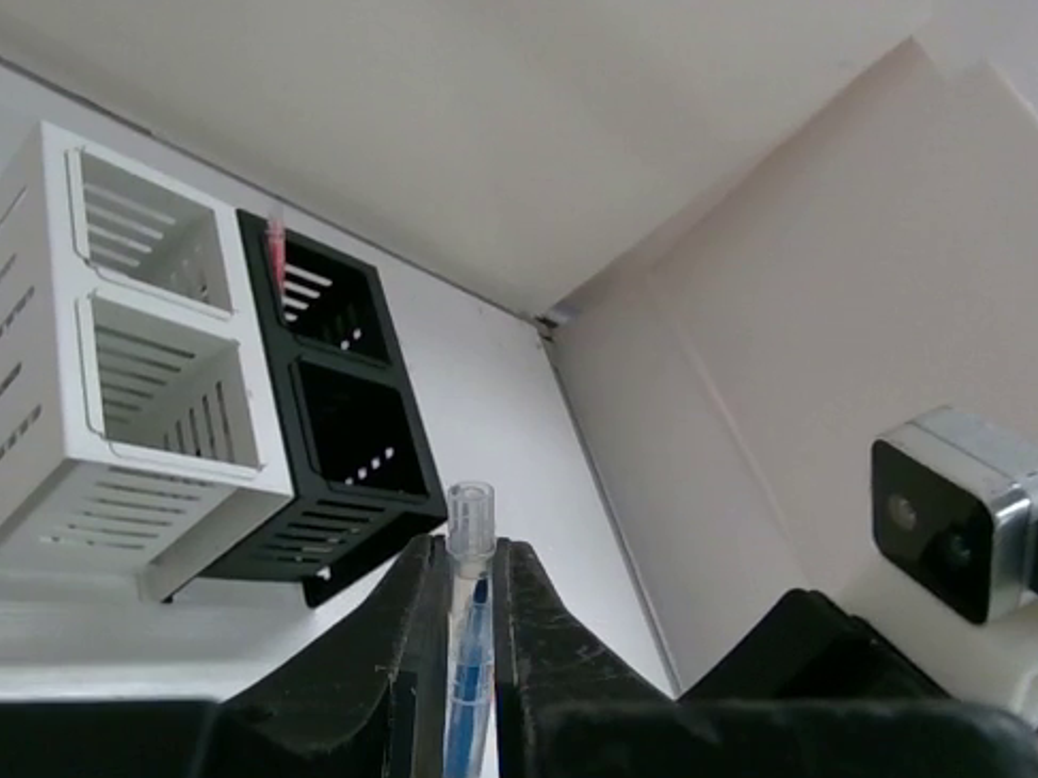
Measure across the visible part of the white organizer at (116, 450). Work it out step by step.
True span ~ 22.1 cm
Edge pixels: (112, 584), (118, 156)
Span in pixels = sqrt((118 - 112)**2 + (584 - 156)**2) = 428 px
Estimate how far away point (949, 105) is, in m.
0.816
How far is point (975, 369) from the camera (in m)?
0.768
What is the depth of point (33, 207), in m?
0.377
